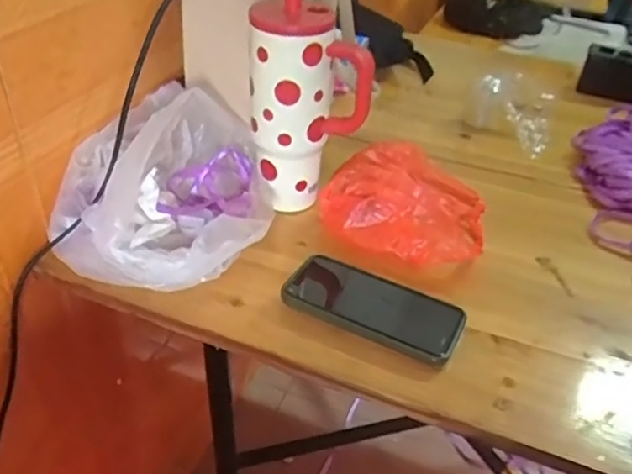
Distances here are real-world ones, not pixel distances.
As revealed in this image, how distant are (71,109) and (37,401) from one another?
341 mm

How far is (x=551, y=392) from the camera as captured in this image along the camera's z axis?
1.661ft

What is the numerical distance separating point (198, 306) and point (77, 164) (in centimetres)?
21.1

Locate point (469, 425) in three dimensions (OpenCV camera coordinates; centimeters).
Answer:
(12.2, 15.0, 47.6)

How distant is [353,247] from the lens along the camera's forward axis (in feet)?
2.059

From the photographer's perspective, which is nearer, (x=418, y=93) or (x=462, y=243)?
(x=462, y=243)

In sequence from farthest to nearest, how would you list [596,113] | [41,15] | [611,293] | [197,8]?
1. [596,113]
2. [197,8]
3. [611,293]
4. [41,15]

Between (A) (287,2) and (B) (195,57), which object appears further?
(B) (195,57)

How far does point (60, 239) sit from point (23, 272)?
0.173ft

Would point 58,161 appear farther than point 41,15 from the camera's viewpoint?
Yes

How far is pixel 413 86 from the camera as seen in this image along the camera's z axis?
0.978 metres

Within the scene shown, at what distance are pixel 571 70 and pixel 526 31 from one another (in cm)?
80.7

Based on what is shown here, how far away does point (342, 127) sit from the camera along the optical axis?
629mm

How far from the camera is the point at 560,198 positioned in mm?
738

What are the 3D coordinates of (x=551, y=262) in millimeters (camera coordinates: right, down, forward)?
(251, 27, 637)

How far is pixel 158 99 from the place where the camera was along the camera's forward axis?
0.729m

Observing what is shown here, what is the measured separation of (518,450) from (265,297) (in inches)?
10.23

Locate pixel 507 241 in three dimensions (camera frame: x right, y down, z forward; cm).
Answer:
(21.2, 0.5, 66.4)

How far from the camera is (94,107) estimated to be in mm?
654

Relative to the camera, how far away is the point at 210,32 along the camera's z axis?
0.696m

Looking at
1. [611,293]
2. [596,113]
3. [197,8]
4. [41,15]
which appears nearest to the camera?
[41,15]

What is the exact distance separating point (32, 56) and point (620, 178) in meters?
0.656

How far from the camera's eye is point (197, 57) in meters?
0.723
